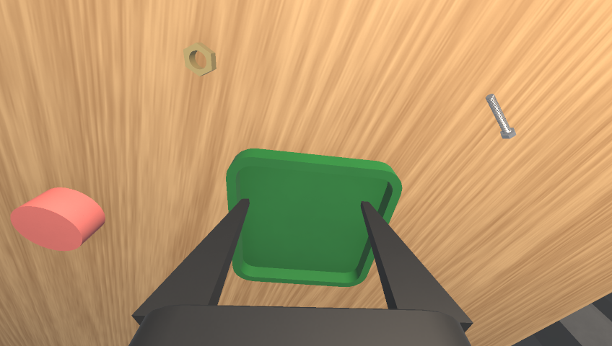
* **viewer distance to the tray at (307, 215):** 21 centimeters
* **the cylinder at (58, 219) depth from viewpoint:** 18 centimeters
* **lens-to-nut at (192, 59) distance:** 14 centimeters
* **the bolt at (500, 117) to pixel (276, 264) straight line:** 24 centimeters
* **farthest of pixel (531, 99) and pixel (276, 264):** Pixel (276, 264)
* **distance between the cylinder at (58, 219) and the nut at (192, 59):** 17 centimeters
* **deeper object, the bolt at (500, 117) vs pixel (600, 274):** Pixel (600, 274)
